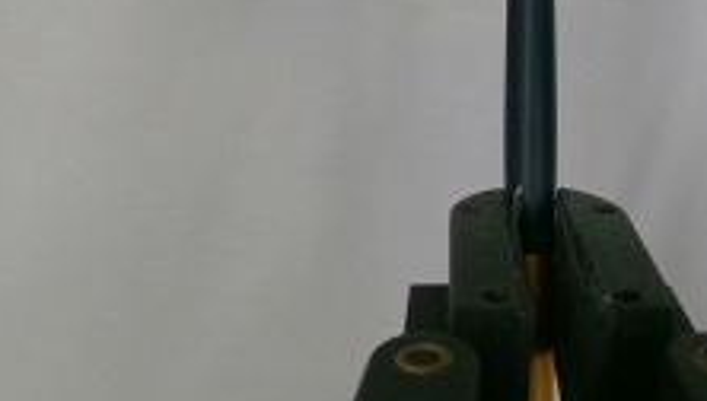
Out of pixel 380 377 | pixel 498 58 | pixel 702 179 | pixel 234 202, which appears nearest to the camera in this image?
pixel 380 377

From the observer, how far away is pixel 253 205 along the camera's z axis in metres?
0.204

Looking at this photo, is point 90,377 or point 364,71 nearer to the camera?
point 364,71

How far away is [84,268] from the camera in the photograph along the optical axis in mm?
222

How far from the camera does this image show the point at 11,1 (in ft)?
0.791

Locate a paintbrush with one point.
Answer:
(530, 20)

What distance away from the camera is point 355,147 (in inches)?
7.64

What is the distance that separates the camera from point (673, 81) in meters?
0.165

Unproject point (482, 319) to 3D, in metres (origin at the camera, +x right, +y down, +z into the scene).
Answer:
(0.014, 0.013, 0.075)

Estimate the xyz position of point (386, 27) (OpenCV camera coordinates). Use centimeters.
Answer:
(1.0, -4.8, 19.4)

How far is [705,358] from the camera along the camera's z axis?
6.7cm

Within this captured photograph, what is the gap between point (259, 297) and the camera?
0.657ft

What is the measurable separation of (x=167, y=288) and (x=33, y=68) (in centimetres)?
8.5

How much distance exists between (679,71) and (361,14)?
0.088 meters

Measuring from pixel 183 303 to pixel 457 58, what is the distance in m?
0.105

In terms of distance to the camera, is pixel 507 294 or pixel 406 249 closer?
pixel 507 294

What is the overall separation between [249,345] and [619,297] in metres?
0.142

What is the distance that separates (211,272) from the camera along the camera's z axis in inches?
8.12
